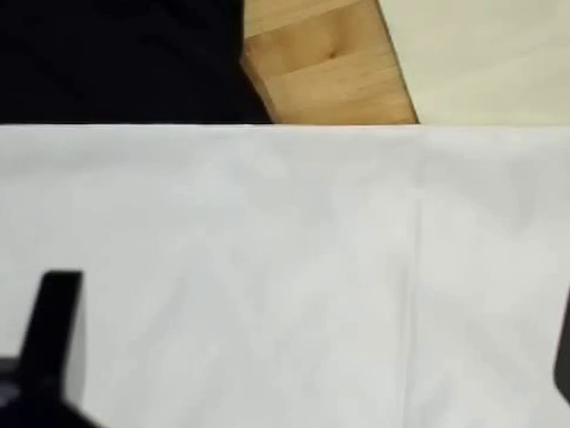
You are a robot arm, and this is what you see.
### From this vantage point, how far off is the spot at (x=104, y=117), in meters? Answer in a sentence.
From where the picture was taken, the spot at (x=104, y=117) is about 0.487 meters away.

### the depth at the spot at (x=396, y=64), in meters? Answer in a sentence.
Relative to the camera, the spot at (x=396, y=64) sits at a depth of 0.490 meters.

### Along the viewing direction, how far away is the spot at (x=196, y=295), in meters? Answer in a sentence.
In this image, the depth of the spot at (x=196, y=295) is roughly 0.527 meters.

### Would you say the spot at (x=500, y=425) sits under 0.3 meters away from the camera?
Nope.

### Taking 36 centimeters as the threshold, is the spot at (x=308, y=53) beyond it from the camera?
Yep.

